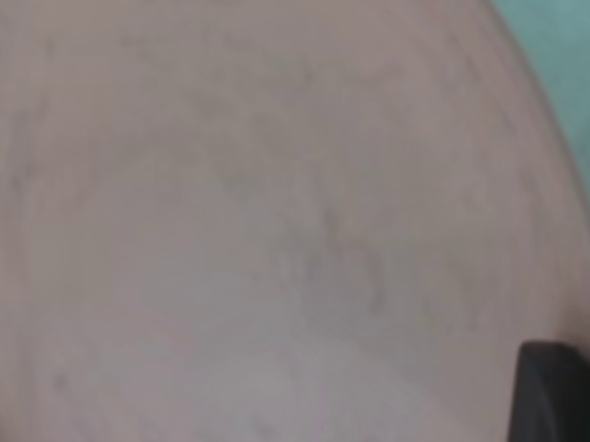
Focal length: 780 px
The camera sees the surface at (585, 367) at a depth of 119 millimeters.
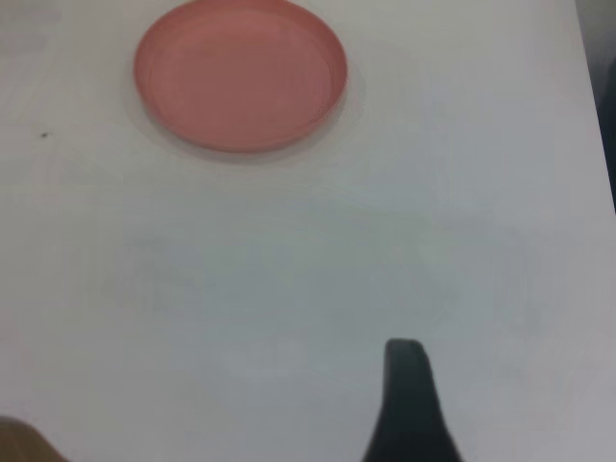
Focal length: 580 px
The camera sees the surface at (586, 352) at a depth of 456 millimeters.
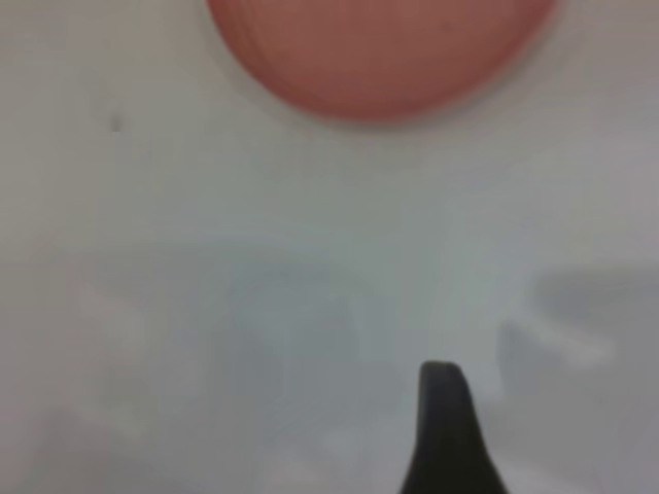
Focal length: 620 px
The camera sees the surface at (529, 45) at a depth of 328 millimeters.
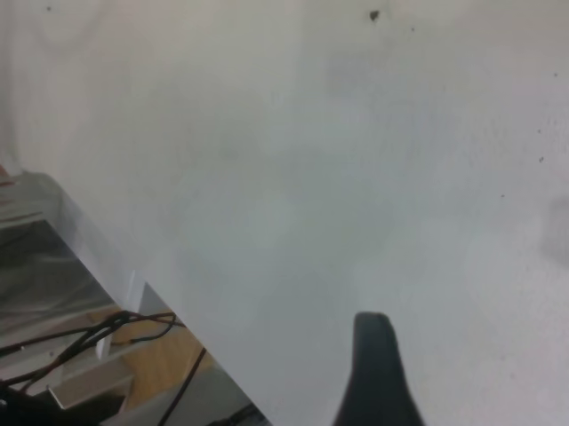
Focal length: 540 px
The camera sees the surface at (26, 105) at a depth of 473 millimeters.
